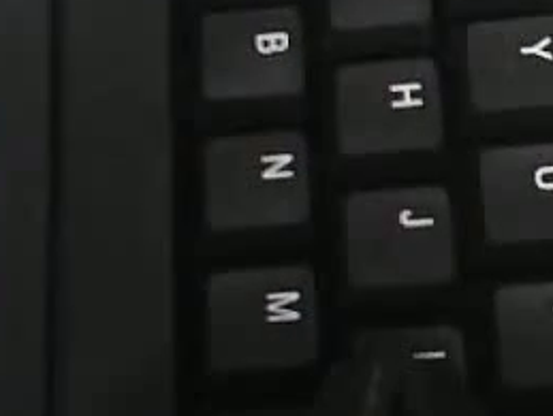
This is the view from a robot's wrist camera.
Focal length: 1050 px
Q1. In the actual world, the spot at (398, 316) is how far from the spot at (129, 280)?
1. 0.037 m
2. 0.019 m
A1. 1. 0.037 m

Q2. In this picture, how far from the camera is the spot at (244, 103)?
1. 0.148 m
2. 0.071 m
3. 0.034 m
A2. 1. 0.148 m

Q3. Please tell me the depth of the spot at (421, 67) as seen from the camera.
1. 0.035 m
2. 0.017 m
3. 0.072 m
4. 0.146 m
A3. 4. 0.146 m

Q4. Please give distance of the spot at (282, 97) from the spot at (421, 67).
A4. 0.020 m

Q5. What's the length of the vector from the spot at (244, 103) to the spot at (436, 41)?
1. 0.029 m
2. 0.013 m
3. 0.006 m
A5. 1. 0.029 m

